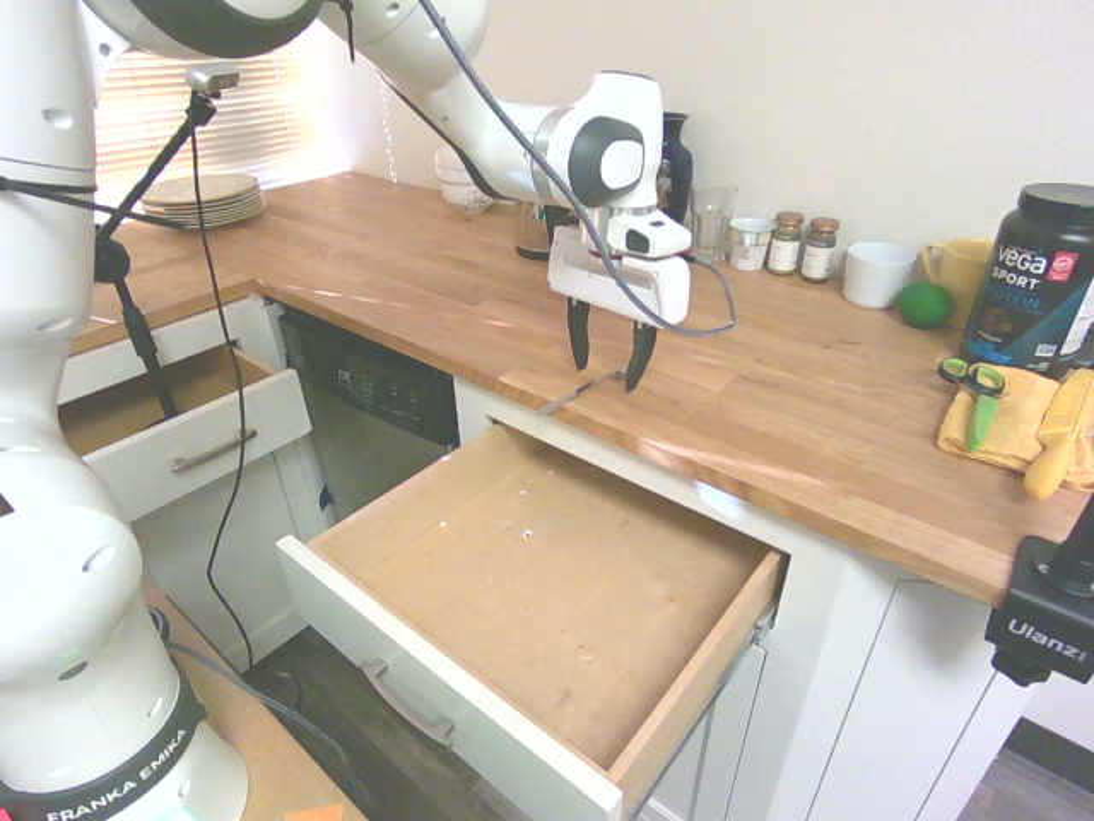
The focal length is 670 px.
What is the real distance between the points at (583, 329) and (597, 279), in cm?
7.9
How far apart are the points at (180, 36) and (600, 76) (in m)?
0.449
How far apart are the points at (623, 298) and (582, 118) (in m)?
0.214
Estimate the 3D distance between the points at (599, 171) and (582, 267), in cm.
18.7
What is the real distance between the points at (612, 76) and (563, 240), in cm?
20.1
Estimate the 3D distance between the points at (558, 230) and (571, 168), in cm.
21.7
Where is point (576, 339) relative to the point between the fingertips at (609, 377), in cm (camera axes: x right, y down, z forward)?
-4.1, -4.9, 0.8
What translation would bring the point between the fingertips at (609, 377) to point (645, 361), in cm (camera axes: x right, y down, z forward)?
3.9, -1.6, -5.0
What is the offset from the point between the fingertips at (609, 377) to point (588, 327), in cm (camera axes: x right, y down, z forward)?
-2.6, -6.4, 0.1
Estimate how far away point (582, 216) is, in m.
0.753
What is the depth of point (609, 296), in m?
0.789
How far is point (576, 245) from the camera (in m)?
0.803
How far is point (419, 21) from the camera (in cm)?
43.9
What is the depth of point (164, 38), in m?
0.339
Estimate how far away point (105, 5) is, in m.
0.332
